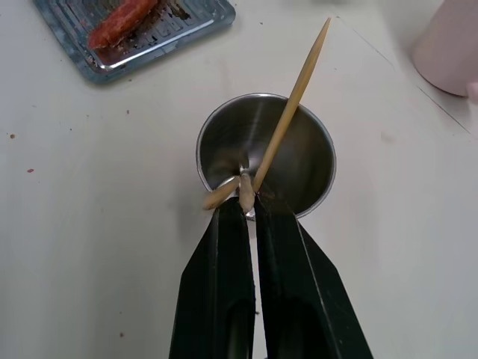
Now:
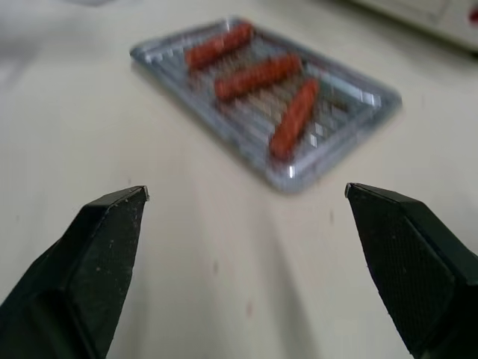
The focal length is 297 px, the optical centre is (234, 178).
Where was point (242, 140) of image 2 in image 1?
[70, 32]
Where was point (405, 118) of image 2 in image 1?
[238, 34]
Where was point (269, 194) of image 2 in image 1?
[81, 85]
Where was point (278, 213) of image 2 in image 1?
[84, 102]
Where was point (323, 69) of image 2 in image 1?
out of view
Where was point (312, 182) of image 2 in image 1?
[124, 79]
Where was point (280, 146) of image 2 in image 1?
[95, 42]
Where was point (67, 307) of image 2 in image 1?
on the gripper
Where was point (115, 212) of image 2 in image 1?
on the gripper
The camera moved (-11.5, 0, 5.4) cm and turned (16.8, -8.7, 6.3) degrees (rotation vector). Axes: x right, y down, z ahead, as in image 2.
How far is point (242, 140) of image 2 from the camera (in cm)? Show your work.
Same point in image 1: (70, 32)
Lens distortion: small
Without the rotation = (70, 32) rotated by (-16.8, 8.7, -6.3) degrees = (127, 148)
Disparity in x = 127 − 242 = -115 px
Pixels from centre = 127 − 234 = -107 px
Depth = (focal length × move right − pixels from centre × move ahead) ÷ disparity = (297 × (-11.5) − (-107) × 5.4) ÷ (-115) = (-3415.5 − (-577.8)) ÷ (-115) = -2837.7 ÷ (-115) = 24.7 cm
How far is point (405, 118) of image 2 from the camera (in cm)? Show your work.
Same point in image 1: (238, 34)
Lens distortion: small
Without the rotation = (238, 34) rotated by (-16.8, 8.7, -6.3) degrees = (271, 128)
Disparity in x = 271 − 405 = -134 px
Pixels from centre = 271 − 234 = 37 px
Depth = (focal length × move right − pixels from centre × move ahead) ÷ disparity = (297 × (-11.5) − 37 × 5.4) ÷ (-134) = (-3415.5 − 199.8) ÷ (-134) = -3615.3 ÷ (-134) = 27.0 cm
